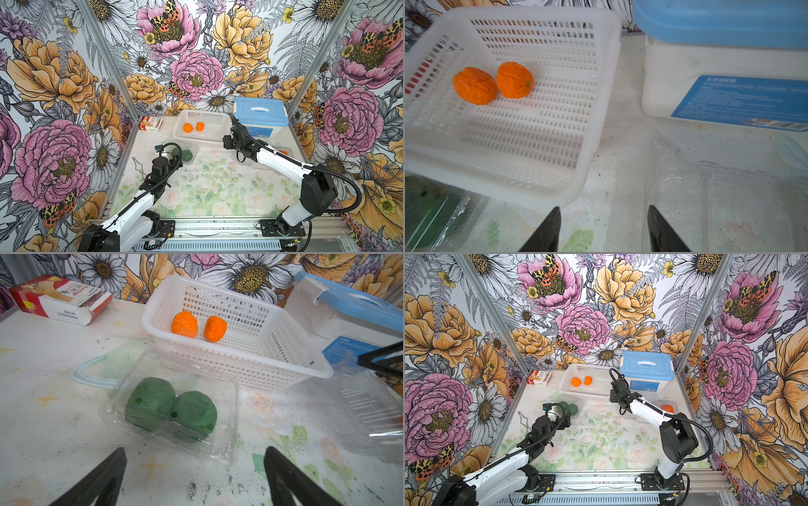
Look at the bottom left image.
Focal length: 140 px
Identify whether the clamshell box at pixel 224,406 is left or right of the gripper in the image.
From what I can see, right.

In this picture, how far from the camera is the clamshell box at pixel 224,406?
Estimated at 27.3 centimetres.

